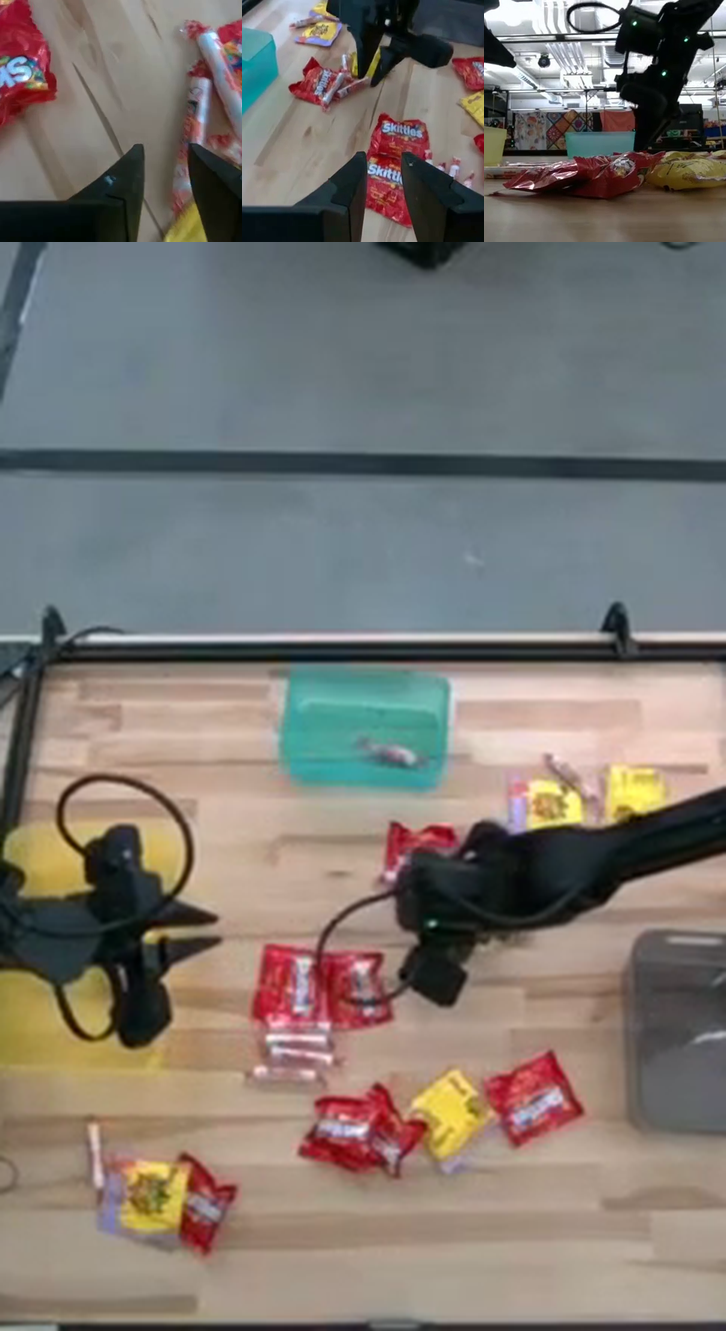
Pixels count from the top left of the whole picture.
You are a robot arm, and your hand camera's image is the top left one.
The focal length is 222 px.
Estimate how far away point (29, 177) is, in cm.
13.2
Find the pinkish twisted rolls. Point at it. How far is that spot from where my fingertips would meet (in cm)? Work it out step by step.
Where the fingertips would meet: pixel (172, 156), depth ≈ 10.9 cm
Pinkish twisted rolls: pixel (223, 99), depth ≈ 13.2 cm
Ahead = object depth − fingertip depth = 13.2 − 10.9 = 2.3 cm
Right of the fingertips ≈ 3.3 cm
Down from the fingertips ≈ -3.0 cm
Distance = √(ahead² + right² + down²) = √(2.3² + 3.3² + (-3.0)²) = 5.0 cm
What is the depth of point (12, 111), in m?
0.12
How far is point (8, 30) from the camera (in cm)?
12.9
